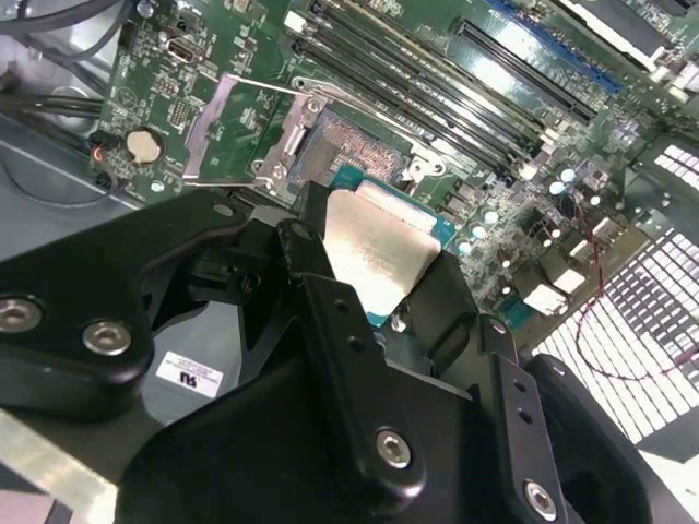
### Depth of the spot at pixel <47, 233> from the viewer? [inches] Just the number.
9.0

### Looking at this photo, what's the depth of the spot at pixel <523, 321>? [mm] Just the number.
306

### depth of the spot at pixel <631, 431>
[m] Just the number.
0.201

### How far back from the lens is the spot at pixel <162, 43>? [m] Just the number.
0.234

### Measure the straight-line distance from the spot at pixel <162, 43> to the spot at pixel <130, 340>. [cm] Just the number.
22.7

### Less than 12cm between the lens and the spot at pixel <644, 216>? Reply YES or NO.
NO.

